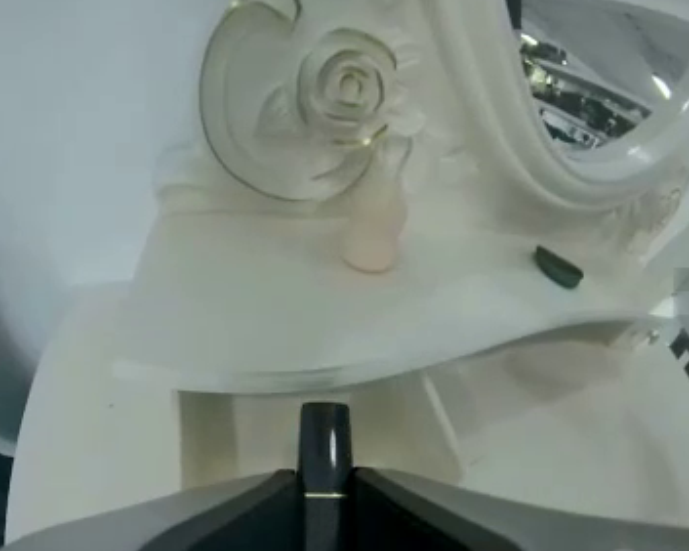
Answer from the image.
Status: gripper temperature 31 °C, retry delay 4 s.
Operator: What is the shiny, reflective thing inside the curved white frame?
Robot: It is a mirror.
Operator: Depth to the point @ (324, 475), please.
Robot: 8.9 centimetres.
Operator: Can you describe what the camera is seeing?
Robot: The view shows a white vanity table with an ornate carved back and part of a mirror in a white frame. A pale pinkish bottle-shaped item and a small dark green object rest on the tabletop, and there is an open compartment below it. Dark gripper parts are visible at the bottom of the picture.
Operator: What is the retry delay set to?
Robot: 4 s
